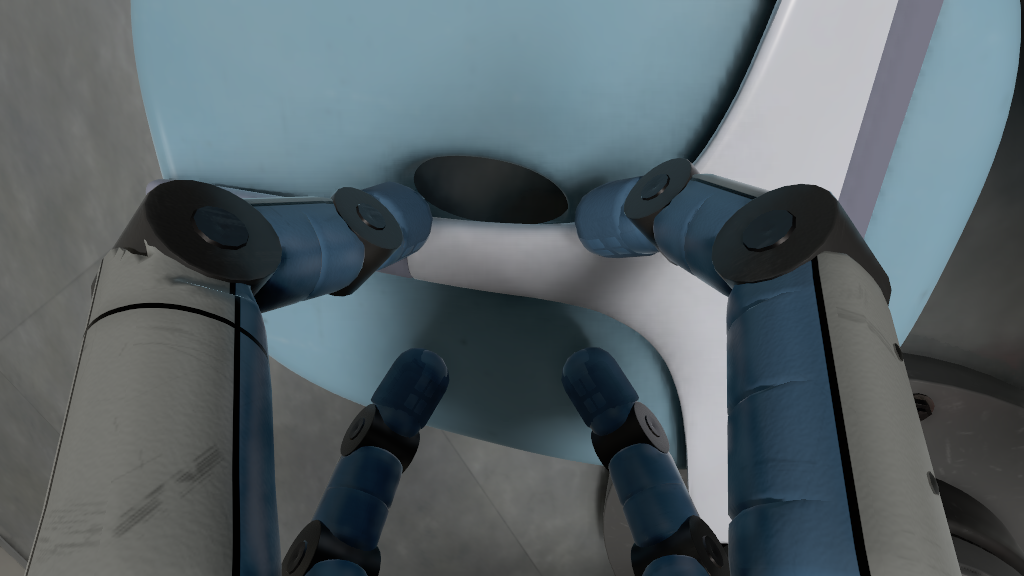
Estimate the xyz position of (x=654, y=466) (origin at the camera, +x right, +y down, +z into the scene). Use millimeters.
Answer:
(38, 47, 130)

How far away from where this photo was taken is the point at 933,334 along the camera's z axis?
0.430 m

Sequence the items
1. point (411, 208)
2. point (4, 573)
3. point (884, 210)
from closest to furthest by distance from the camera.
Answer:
point (411, 208) < point (884, 210) < point (4, 573)

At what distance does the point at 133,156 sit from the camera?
597mm

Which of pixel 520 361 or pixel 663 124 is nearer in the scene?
pixel 663 124

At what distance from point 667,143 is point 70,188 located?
0.808m

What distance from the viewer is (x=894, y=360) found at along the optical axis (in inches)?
2.12

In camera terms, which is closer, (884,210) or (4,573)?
(884,210)

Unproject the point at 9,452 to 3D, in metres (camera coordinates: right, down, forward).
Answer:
(-1.056, 0.346, 1.035)

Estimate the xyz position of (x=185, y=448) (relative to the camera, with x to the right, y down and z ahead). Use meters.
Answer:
(-0.031, 0.015, 0.046)

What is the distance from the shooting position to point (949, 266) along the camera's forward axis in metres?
0.405

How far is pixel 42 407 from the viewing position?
91.7 cm

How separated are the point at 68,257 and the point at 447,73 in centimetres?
82.7

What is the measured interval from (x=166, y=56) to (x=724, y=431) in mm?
255

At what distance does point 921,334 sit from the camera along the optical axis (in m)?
0.433

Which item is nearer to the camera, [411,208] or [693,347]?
[411,208]

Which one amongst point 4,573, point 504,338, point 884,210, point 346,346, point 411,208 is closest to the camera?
point 411,208

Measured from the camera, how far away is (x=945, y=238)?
14.6 cm

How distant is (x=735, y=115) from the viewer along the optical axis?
131 millimetres

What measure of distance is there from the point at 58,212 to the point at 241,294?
85.7cm

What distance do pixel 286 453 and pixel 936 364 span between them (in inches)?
32.20

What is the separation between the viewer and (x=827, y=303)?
0.056 metres

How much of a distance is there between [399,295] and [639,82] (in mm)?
124
